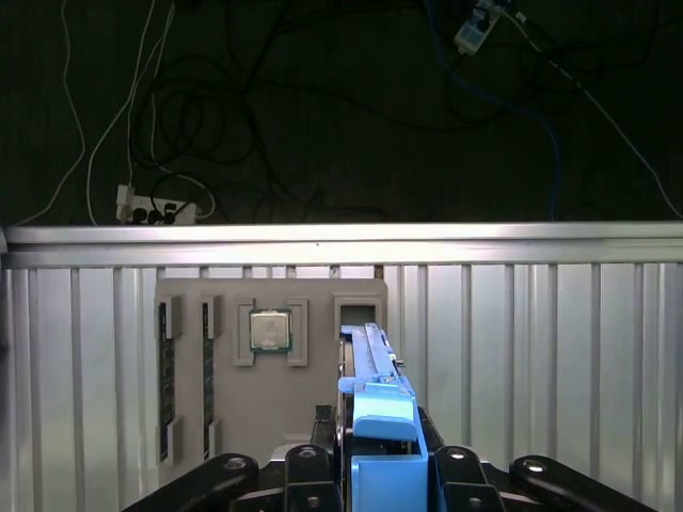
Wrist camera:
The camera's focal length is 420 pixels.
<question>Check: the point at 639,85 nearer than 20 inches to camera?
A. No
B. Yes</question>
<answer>A.</answer>
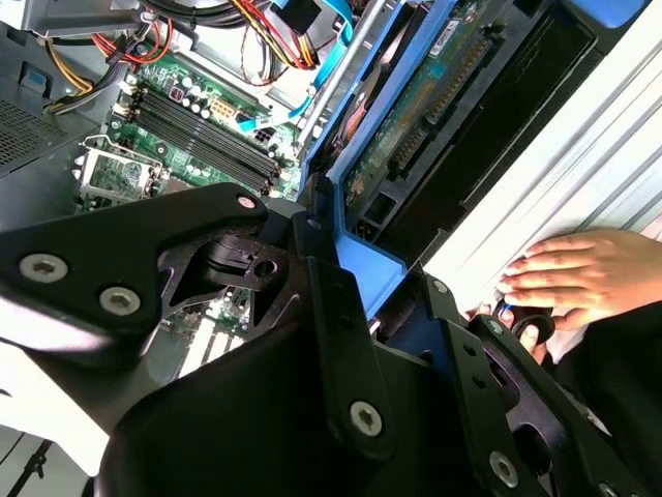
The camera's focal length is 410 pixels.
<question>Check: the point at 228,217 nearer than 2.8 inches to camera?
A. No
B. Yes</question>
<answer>A.</answer>
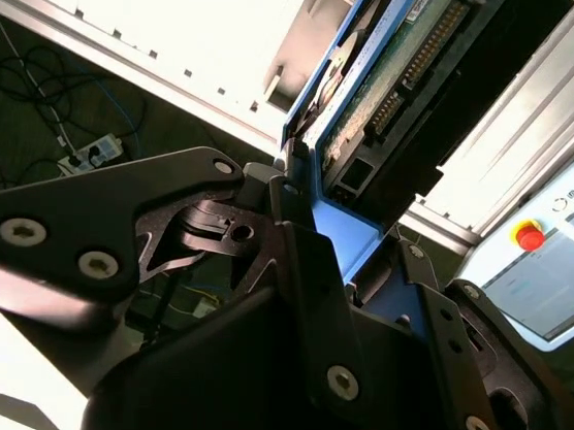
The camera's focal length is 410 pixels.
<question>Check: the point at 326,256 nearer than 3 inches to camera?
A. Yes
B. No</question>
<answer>B.</answer>
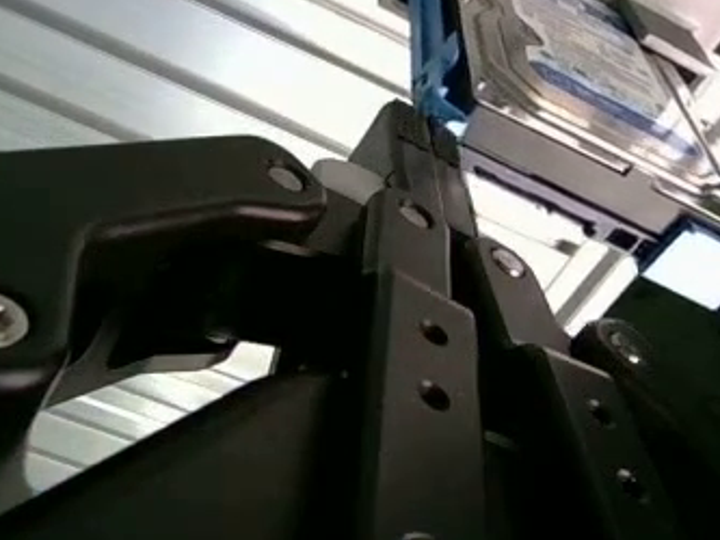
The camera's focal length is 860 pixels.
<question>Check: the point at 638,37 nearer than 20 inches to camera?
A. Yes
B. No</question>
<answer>A.</answer>
